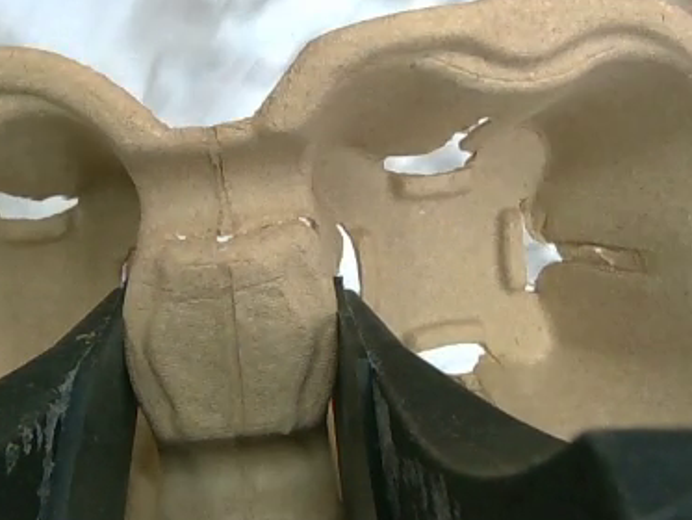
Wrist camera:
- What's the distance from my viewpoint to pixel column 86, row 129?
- 4.7 inches
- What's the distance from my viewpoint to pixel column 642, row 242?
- 6.2 inches
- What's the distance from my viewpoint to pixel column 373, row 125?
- 5.7 inches
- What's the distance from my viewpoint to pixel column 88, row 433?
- 3.4 inches
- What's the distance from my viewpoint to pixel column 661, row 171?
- 5.9 inches
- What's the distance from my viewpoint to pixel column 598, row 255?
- 6.6 inches
